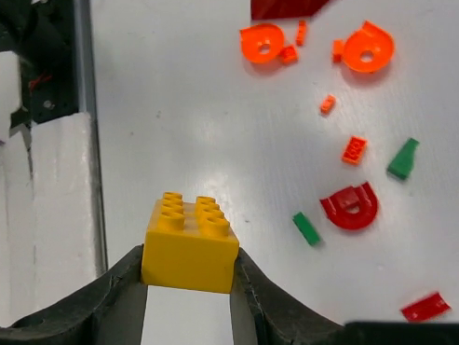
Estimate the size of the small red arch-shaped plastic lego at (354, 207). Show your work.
True span ≈ 4.6 cm
Opposite edges: (329, 219), (375, 198)
Span in the image = √((375 − 329)² + (219 − 198)²) = 51 px
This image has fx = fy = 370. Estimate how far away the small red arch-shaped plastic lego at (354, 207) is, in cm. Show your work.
Depth = focal length × true span ÷ span in the image = 370 × 4.6 ÷ 51 = 33.4 cm
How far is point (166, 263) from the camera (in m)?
0.122
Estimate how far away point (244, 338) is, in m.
0.090
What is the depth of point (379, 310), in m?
0.321
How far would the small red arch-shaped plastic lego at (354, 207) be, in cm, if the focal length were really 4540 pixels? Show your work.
Depth = focal length × true span ÷ span in the image = 4540 × 4.6 ÷ 51 = 409.5 cm
